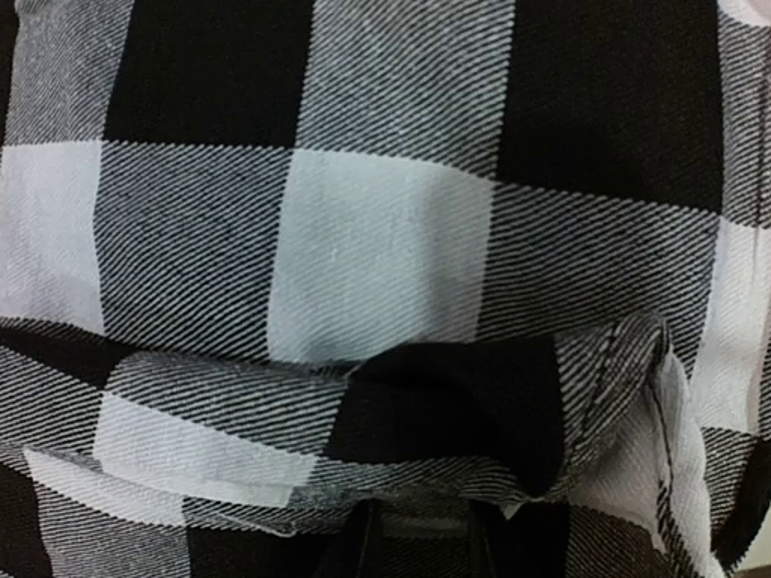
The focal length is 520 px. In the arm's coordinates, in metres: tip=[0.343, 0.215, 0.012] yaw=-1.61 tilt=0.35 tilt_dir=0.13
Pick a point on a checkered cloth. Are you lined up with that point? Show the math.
Checkered cloth: at (419, 206)
Spot straight below the gripper: (425, 523)
Gap right in the picture ~ 0.001 m
Gap up in the picture ~ 0.062 m
Picture right, in the arm's axes = (cos(yaw), sin(yaw)) = (cos(-1.61), sin(-1.61)) = (-0.039, -0.999)
Picture up, in the arm's axes = (-sin(yaw), cos(yaw)) = (0.999, -0.039)
Move = gap right * picture right + gap up * picture up = 0.001 * (-0.039, -0.999) + 0.062 * (0.999, -0.039) = (0.062, -0.003) m
Goal = tip + move = (0.343, 0.215) + (0.062, -0.003) = (0.405, 0.212) m
Length of the move = sqrt(0.062**2 + (-0.003)**2) = 0.062 m
Lined up (within 0.02 m)? 0.062 >= 0.02, so no
